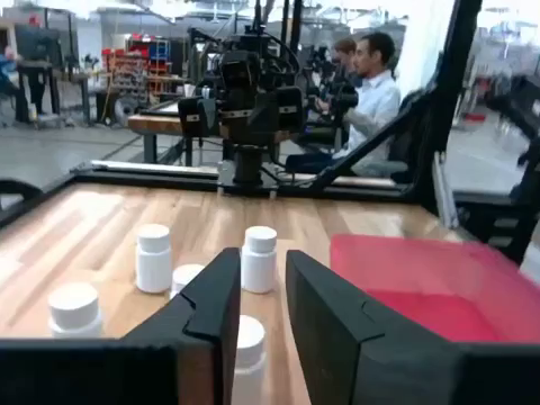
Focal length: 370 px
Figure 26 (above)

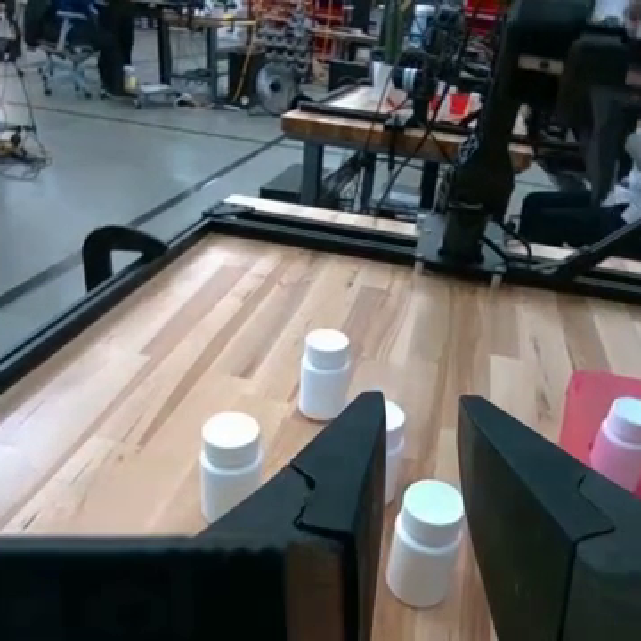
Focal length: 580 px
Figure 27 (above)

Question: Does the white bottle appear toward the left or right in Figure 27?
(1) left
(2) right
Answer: (2)

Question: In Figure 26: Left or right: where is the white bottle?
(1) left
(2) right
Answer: (1)

